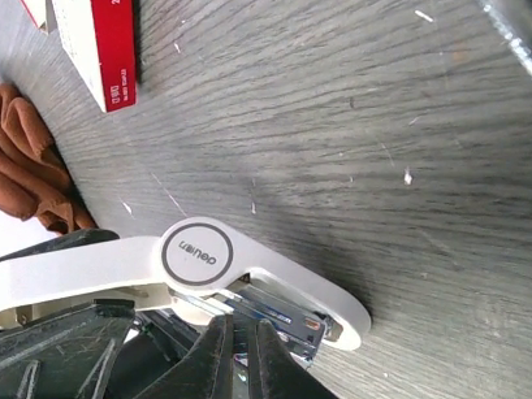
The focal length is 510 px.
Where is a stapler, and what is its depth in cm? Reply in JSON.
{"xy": [206, 272], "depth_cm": 14.9}
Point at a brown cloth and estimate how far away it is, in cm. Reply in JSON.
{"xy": [3, 142], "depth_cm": 45.8}
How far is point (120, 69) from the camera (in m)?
0.190
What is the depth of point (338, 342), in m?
0.161
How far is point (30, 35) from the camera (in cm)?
32.2
